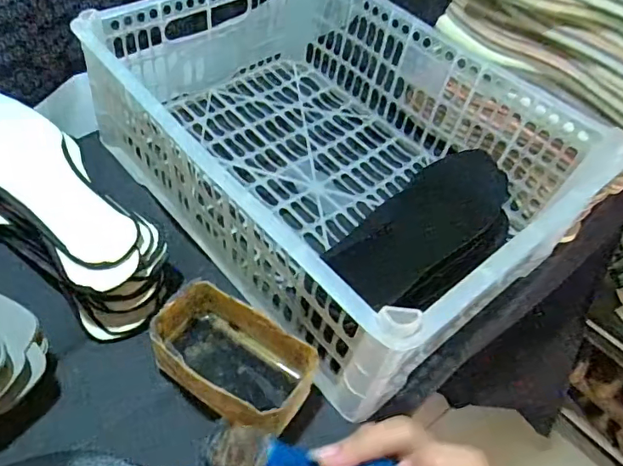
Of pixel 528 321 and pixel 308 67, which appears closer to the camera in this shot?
pixel 308 67

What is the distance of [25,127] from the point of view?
1.612 ft

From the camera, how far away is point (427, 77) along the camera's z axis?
565mm

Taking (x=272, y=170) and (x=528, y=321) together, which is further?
(x=528, y=321)

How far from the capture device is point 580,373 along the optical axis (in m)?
0.986

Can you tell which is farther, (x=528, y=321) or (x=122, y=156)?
(x=528, y=321)

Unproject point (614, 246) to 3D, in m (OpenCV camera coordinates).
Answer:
(0.465, 0.022, 0.814)

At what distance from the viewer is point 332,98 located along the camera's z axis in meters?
0.671

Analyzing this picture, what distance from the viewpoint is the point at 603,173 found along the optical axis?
1.529 ft

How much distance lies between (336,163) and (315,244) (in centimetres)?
12.6

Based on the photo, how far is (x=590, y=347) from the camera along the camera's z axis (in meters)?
0.894

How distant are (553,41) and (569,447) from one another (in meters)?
1.119

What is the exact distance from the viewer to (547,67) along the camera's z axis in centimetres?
50.8

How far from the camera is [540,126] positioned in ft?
1.635

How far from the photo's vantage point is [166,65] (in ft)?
1.871

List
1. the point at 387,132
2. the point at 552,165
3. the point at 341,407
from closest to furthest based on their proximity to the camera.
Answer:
the point at 341,407 < the point at 552,165 < the point at 387,132

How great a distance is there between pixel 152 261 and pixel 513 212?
0.387m

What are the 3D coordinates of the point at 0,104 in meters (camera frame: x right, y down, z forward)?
(-0.322, -0.133, 0.499)

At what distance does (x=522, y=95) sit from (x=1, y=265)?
20.41 inches

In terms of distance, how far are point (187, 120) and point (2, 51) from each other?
0.785 ft

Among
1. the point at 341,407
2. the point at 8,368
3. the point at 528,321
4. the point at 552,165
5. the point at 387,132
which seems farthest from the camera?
the point at 528,321

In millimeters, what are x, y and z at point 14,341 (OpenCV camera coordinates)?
(-215, 79, 345)

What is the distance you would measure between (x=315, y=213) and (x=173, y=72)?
24.0 cm
